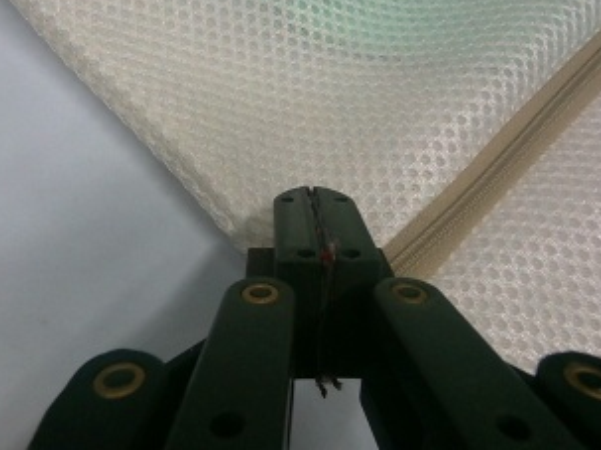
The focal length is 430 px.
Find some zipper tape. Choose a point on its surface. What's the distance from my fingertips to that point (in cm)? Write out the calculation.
Where the fingertips would meet: at (308, 236), depth ≈ 11.2 cm
Zipper tape: at (534, 123), depth ≈ 13.8 cm
Forward = object depth − fingertip depth = 13.8 − 11.2 = 2.6 cm
Right of the fingertips ≈ 7.5 cm
Down from the fingertips ≈ -3.5 cm
Total distance = √(forward² + right² + down²) = √(2.6² + 7.5² + (-3.5)²) = 8.7 cm
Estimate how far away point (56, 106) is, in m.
0.12
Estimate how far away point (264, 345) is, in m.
0.06
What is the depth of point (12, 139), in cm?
11.6
